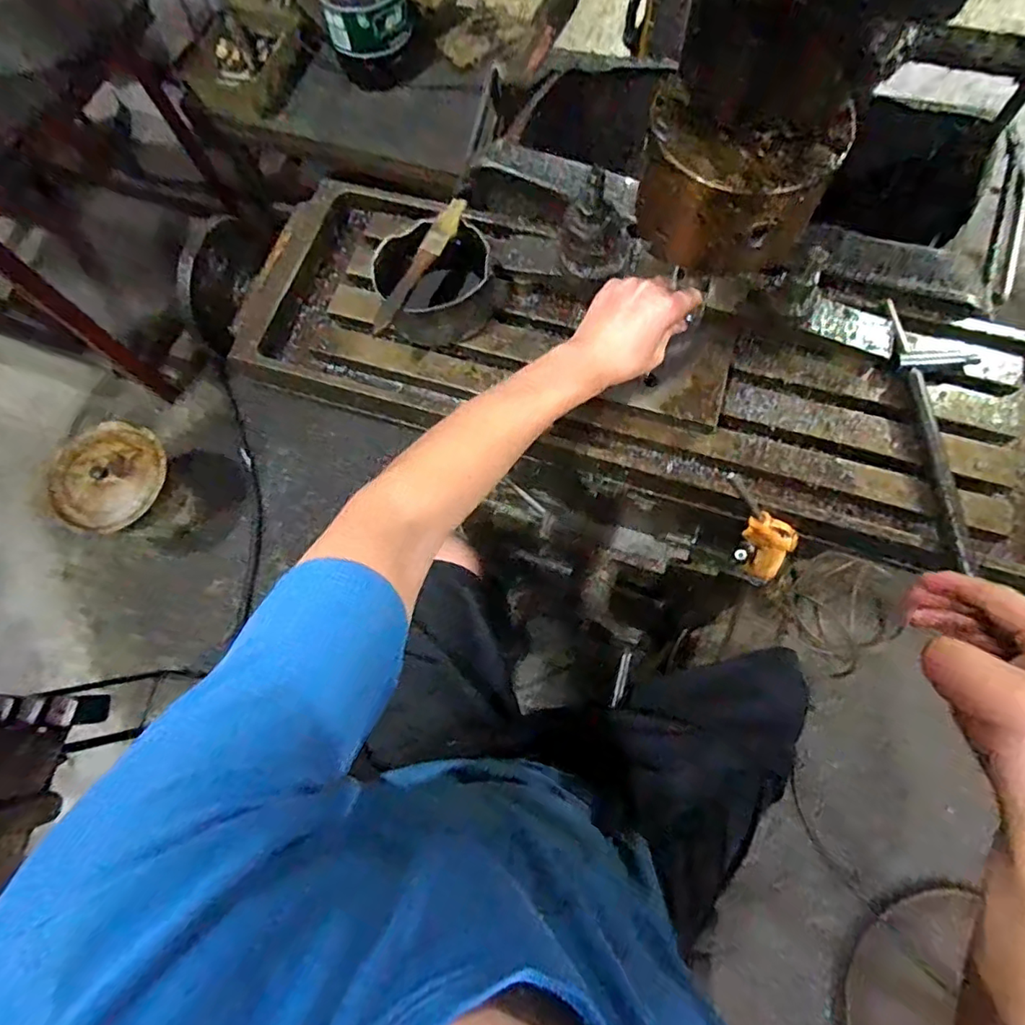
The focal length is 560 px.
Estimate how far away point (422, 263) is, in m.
0.493
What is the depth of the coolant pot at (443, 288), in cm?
53.1
